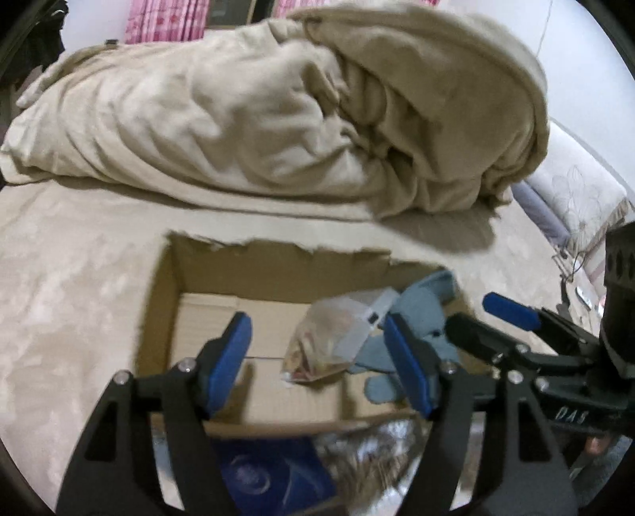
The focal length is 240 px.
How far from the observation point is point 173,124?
217 millimetres

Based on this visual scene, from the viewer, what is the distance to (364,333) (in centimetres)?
15.7

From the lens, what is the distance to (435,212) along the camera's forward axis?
17.06 inches

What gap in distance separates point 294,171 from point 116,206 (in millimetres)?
245

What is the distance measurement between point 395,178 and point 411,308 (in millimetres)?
216

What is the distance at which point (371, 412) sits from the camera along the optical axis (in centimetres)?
16.7

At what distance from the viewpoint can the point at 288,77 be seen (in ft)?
0.687

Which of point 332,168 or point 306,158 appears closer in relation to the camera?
point 306,158

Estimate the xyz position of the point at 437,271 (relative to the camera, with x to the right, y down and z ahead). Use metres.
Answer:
(0.121, 0.014, 0.221)

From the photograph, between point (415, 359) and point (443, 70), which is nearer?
point (415, 359)

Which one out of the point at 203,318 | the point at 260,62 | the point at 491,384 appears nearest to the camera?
the point at 491,384

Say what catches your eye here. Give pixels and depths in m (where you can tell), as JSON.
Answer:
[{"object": "blue packet", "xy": [262, 476]}, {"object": "cardboard box", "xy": [167, 318], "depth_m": 0.152}]

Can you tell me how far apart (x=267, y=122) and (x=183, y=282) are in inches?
7.13

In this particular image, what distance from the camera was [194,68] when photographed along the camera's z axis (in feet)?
0.697

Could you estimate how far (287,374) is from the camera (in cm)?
17.3

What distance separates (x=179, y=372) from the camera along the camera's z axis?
0.068 metres

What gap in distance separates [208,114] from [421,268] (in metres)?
0.279

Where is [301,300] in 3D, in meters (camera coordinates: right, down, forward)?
(-0.013, 0.038, 0.217)
